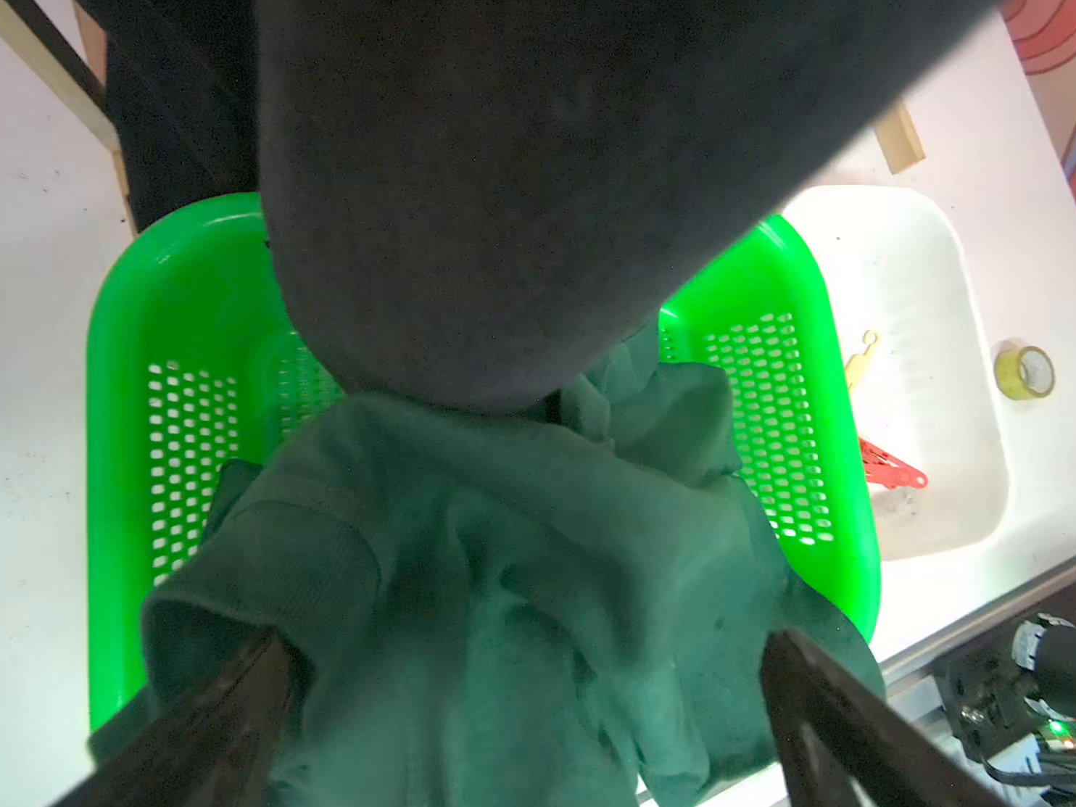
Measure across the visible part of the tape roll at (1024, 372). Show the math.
Physical size ≈ 4.6 cm
Edge pixels: (1024, 345), (1024, 400)
Apparent size = 400 - 345 = 55 px
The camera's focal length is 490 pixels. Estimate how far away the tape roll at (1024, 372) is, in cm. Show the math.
Depth = focal length * physical size / apparent size = 490 * 4.6 / 55 = 41.0 cm
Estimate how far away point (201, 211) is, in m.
0.220
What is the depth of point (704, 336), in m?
0.357
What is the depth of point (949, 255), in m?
0.366
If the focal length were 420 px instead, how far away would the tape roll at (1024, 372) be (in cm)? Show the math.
Depth = focal length * physical size / apparent size = 420 * 4.6 / 55 = 35.1 cm
